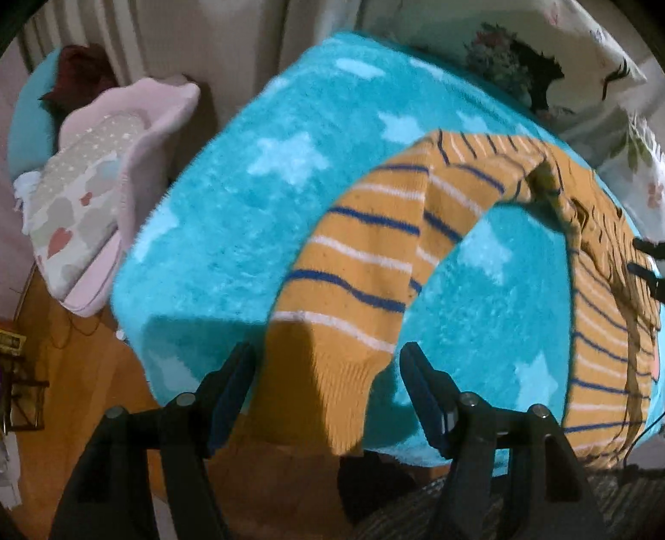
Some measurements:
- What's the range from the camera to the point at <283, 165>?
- ~159 millimetres
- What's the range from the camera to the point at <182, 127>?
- ~419 millimetres
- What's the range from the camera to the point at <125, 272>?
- ~126 millimetres
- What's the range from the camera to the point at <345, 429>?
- ~102 millimetres
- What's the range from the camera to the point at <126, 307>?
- ~119 millimetres
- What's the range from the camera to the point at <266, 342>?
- ~115 millimetres
